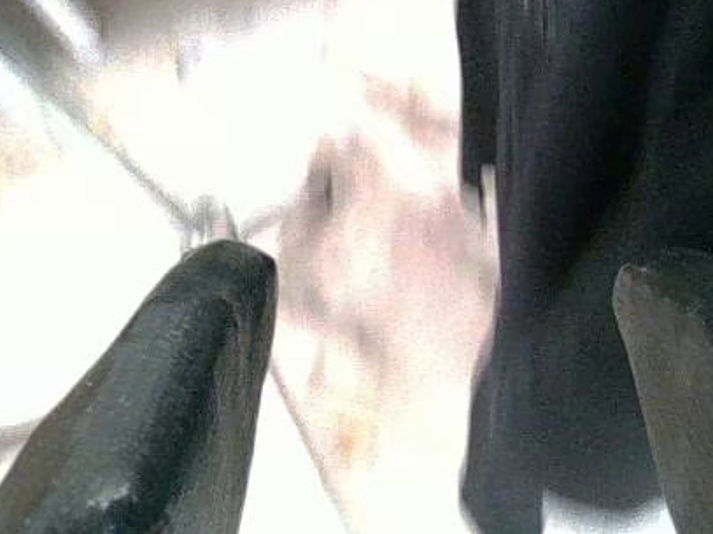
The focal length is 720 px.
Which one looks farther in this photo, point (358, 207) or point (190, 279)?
point (358, 207)

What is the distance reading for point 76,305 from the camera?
2.605 feet

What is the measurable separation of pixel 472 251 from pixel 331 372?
0.606 ft

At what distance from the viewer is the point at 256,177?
2.645ft

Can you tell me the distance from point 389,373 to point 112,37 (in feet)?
1.96

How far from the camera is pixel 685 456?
7.9 cm

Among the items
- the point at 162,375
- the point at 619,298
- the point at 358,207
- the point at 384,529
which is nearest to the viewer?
the point at 162,375

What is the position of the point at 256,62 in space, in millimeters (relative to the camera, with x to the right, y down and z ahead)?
(-124, -254, 869)

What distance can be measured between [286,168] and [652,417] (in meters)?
0.73

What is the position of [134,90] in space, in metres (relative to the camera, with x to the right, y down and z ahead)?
(-0.282, -0.224, 0.897)

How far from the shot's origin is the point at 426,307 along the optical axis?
70.0 cm

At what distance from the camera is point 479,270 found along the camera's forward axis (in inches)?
27.67

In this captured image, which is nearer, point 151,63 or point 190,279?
point 190,279

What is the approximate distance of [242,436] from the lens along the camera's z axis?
0.08 m

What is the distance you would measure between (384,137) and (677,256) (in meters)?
0.71

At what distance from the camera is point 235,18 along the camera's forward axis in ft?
2.96

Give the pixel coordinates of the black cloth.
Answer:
[708,76]

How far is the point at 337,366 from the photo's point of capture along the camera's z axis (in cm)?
69.9
